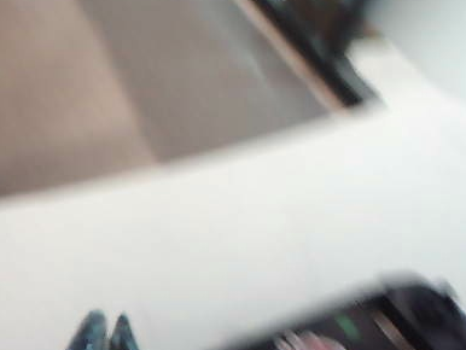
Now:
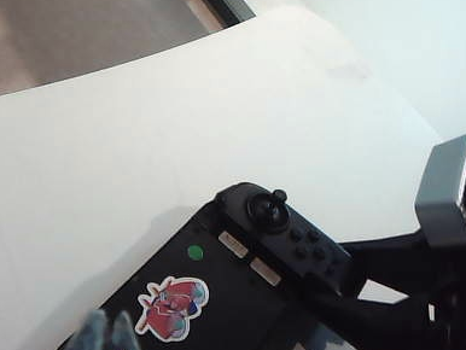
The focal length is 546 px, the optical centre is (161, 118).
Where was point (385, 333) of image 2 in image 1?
moved
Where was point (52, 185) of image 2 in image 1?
[188, 260]
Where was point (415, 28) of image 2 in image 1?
out of view
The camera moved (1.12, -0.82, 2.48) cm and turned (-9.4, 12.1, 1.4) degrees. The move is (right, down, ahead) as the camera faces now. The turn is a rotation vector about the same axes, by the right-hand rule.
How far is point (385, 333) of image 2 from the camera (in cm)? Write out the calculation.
Same point in image 1: it moved, so can't triangulate
Depth ≈ 31.2 cm
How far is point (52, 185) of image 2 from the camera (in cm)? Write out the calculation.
Same point in image 1: (188, 260)
Lens distortion: small
Corrected for the turn = (188, 260) rotated by (9.4, -12.1, -1.4) degrees = (75, 169)
Disparity in x = 75 - 52 = 23 px
Pixels from centre = 75 - 161 = -86 px
Depth = (focal length · move right - pixels from centre · move ahead) / disparity = (546 · 1.12 - (-86) · 2.48) / 23 = (611.52 - (-213.28)) / 23 = 824.8 / 23 = 35.9 cm
